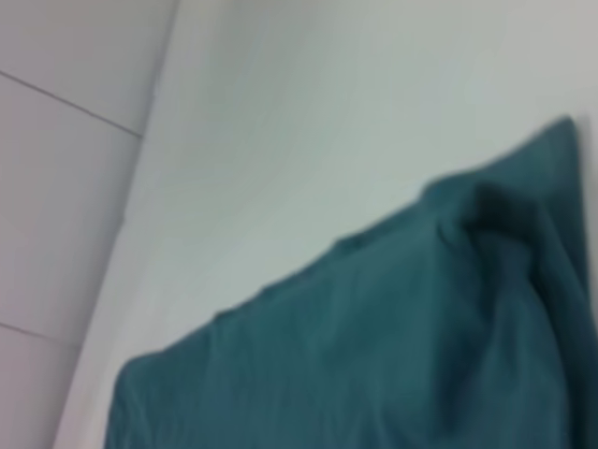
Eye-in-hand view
<question>Tell me how far into the scene the point at <20, 306> sits, measured from the camera. Use mm. Roughly is fine.</question>
<answer>About 1024 mm</answer>
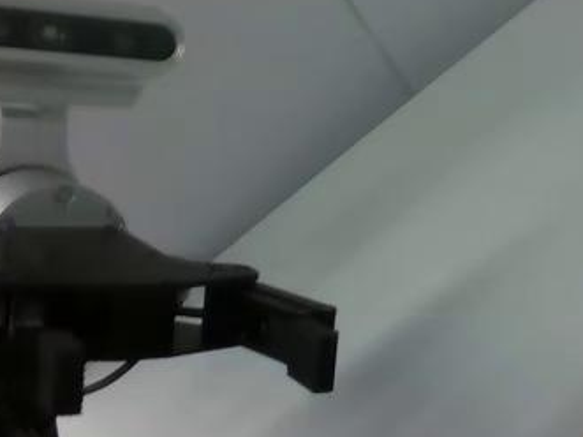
<question>Tell me how far into the scene the point at <434, 328> sits, measured from the camera. Use mm. Roughly is fine.</question>
<answer>About 559 mm</answer>
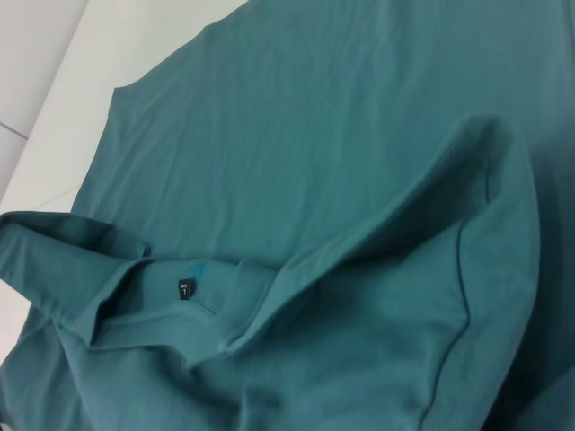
<question>Tell me how far into the scene the raised sleeve at pixel <467, 233> sits, measured from the camera. Use mm. Roughly is fine.</question>
<answer>About 245 mm</answer>
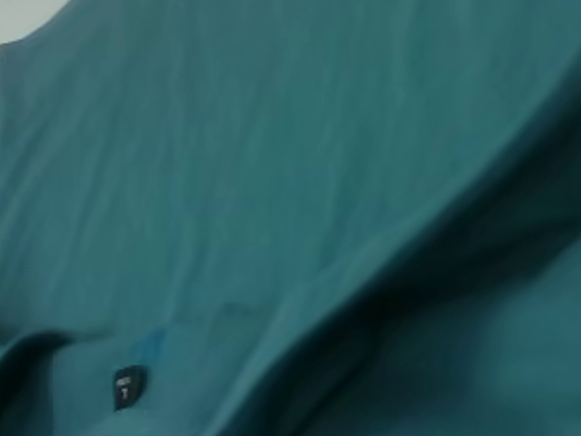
<question>Tell me how far into the scene the point at <38, 169> sits, measured from the camera. Use mm. Roughly is fine.</question>
<answer>About 597 mm</answer>
